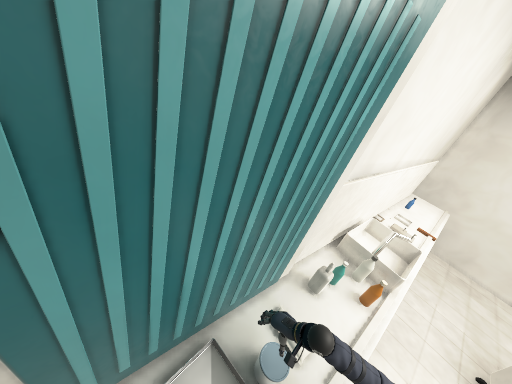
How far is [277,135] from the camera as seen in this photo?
1.353ft

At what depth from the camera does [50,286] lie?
0.296 meters

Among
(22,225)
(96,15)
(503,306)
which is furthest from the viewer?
(503,306)

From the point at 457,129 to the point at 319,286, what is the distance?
3.125 meters

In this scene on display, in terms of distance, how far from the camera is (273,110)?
36.6 centimetres

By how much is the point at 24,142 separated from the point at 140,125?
105 mm

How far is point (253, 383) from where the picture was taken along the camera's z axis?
0.733 metres

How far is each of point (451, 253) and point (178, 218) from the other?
484.7 centimetres

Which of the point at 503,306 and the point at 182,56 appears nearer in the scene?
the point at 182,56

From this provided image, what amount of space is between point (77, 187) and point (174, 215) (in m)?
0.150

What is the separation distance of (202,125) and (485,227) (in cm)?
472.0

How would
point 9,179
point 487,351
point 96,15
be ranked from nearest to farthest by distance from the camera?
1. point 96,15
2. point 9,179
3. point 487,351

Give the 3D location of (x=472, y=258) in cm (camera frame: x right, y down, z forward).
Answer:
(358.9, 110.3, 330.6)

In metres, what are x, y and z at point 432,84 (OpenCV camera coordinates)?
(0.979, -0.596, 1.106)

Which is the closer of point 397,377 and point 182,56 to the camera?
point 182,56

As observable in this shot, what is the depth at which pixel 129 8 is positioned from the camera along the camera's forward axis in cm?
18.6

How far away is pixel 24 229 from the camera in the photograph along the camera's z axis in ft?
0.766

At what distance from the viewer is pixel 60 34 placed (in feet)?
0.550

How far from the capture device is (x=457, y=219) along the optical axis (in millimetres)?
3375

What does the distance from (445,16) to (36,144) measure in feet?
3.082

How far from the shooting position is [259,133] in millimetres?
370

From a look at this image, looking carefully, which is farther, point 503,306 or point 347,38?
point 503,306

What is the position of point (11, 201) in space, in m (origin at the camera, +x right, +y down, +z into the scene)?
(-0.259, 0.010, 0.211)
